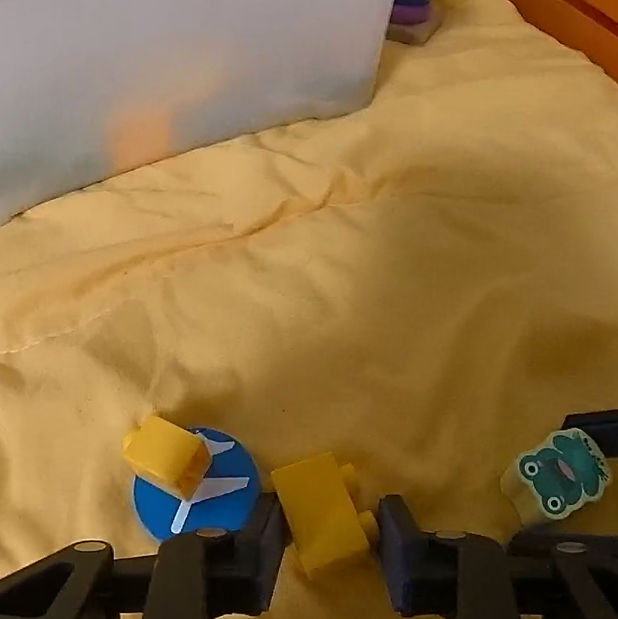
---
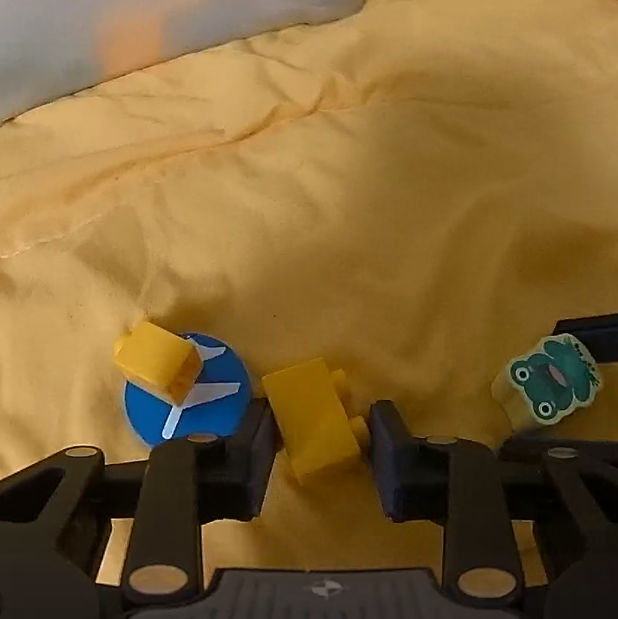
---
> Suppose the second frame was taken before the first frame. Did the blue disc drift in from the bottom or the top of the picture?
the top
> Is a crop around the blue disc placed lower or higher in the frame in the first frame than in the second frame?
lower
